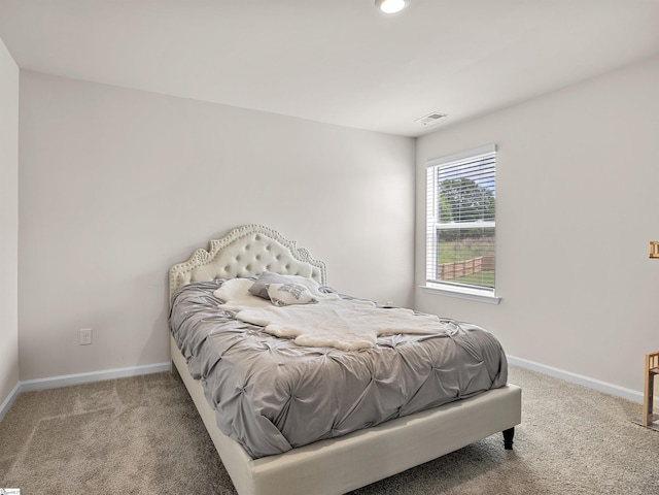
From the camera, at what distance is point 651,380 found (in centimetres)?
224

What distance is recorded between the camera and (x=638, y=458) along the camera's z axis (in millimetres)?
1917

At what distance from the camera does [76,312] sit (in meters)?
2.93

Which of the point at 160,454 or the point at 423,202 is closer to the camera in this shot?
the point at 160,454

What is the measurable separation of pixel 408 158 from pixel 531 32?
7.63 feet

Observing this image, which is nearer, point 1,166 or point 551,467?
point 551,467

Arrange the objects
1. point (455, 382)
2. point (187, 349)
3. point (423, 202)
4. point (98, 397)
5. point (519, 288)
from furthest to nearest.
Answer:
1. point (423, 202)
2. point (519, 288)
3. point (98, 397)
4. point (187, 349)
5. point (455, 382)

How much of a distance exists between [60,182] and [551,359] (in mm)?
4169

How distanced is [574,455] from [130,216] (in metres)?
3.39

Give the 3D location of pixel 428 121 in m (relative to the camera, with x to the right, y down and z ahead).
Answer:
(1.02, -1.29, 3.85)

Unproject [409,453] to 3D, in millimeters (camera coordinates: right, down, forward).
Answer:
(345, 887, 1626)

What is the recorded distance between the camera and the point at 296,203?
384 cm

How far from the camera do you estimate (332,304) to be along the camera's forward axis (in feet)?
9.23

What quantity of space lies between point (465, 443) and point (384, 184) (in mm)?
3072

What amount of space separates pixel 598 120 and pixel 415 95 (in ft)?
4.54

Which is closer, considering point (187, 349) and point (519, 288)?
point (187, 349)

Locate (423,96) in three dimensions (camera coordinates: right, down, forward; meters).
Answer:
(0.81, -1.29, 3.22)

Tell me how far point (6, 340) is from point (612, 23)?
4.18 metres

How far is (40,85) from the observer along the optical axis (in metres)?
2.81

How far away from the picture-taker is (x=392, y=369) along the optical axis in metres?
1.64

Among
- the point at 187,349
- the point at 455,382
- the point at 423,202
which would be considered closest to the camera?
the point at 455,382

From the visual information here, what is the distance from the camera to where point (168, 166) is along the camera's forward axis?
323 centimetres

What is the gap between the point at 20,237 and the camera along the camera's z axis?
2.73 m
